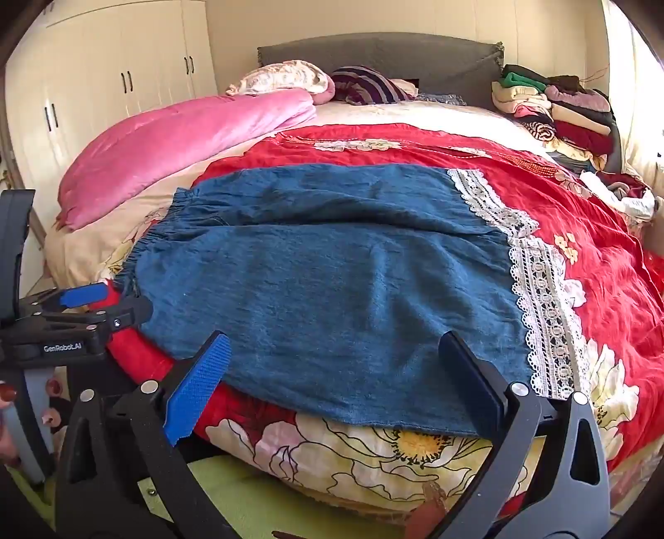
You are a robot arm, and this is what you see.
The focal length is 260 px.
[request] What's the distance to point (x=502, y=79) from the camera position in centimeters? Reply in plain English.
[reply] Maybe 116.4 cm.
[request] Based on this photo, what's the distance between point (x=194, y=447) and point (x=291, y=209) in centimeters? Reply in plain English.
[reply] Just about 27.2 cm.
[request] How far apart are point (x=368, y=180) and point (x=352, y=461) in real space, point to point in centimeters? Reply in plain English.
[reply] Somewhere around 33.9 cm.
[request] depth from camera for point (x=368, y=180)
(Unit: centimeters) Reply in plain English.
[reply] The depth is 35.4 cm.
[request] I'd like the distance from the camera to point (x=352, y=461). (Unit: centimeters) Reply in plain English.
[reply] Close to 13.3 cm.
